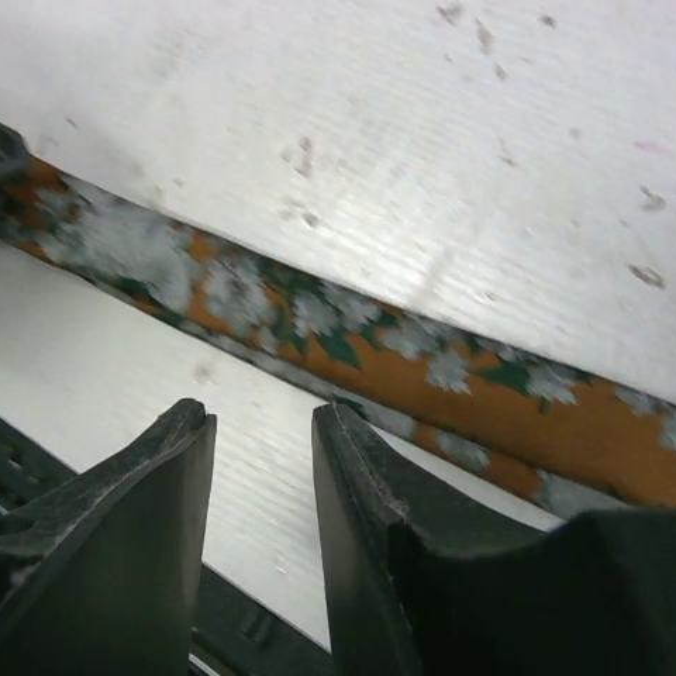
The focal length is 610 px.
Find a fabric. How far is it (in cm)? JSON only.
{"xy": [578, 442], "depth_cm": 17.6}
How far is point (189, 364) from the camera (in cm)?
23.0
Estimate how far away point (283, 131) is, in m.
0.23
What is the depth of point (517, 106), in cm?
20.5
